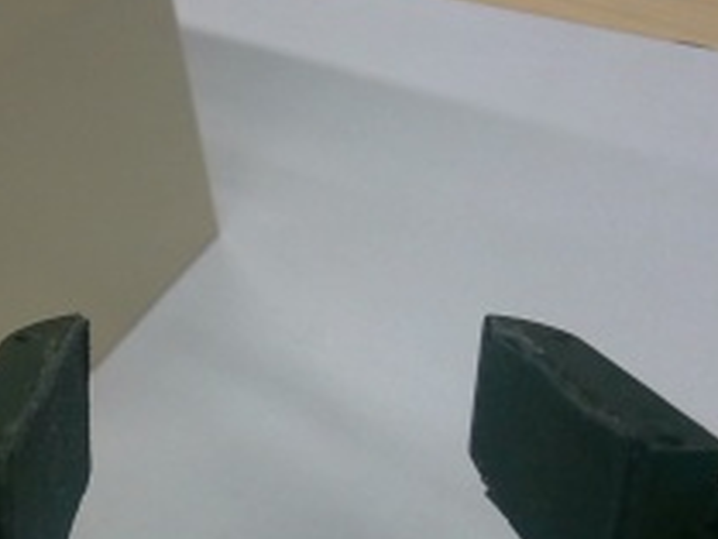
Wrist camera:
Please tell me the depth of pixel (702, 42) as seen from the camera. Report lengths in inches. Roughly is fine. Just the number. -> 15
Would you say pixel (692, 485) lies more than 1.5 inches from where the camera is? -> Yes.
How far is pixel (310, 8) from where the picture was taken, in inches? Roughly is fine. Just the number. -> 16
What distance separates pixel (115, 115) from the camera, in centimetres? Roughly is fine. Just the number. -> 23
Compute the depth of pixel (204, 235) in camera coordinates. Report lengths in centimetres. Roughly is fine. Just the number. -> 30
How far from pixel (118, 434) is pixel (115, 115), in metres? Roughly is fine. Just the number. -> 0.11
